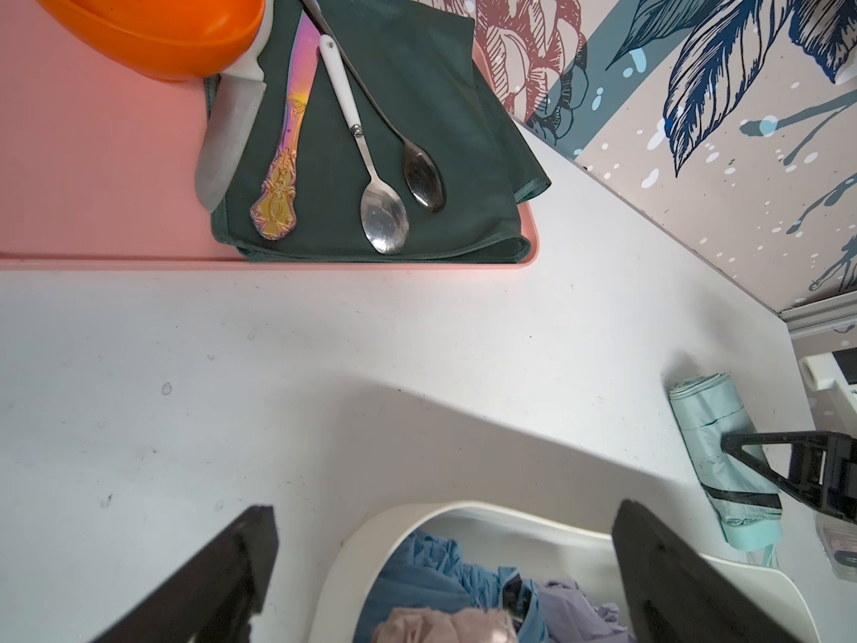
Fingertips to the pink tray seen at (68,141), what's the distance? Roughly is fine. 256 millimeters
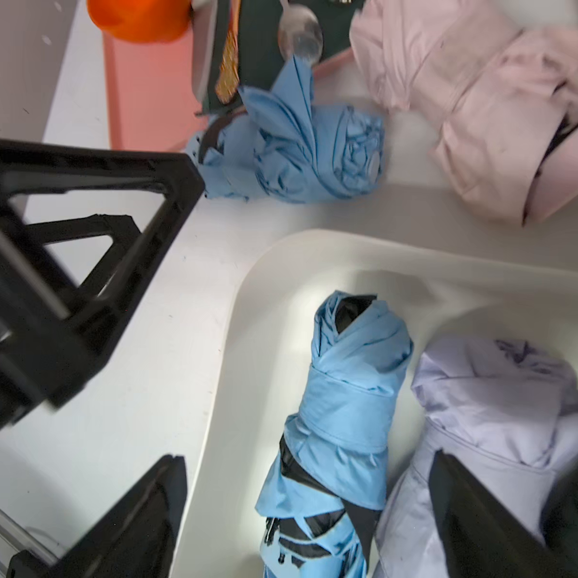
Fingertips to the blue umbrella seen at (323,492), what's the distance? Roughly is fine. 88 millimeters
